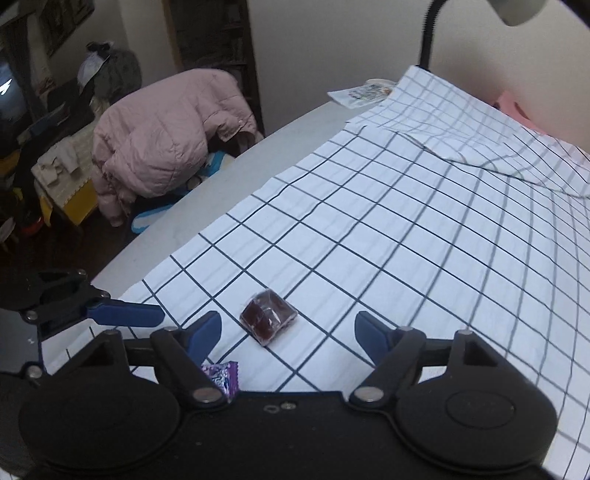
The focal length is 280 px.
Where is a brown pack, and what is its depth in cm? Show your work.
Pixel: (267, 319)
Endpoints: (248, 332), (282, 299)
Span in the image = √((282 - 248)² + (332 - 299)²) = 47 px
Real span ≈ 3.5 cm
Distance = focal length · real span / span in the image = 280 · 3.5 / 47 = 20.9 cm
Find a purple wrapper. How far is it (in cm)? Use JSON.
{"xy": [221, 376], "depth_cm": 18.0}
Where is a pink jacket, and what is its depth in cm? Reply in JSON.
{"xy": [162, 129], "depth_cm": 65.7}
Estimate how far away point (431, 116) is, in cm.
43.5
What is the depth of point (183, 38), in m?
2.139
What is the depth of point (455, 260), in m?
0.239
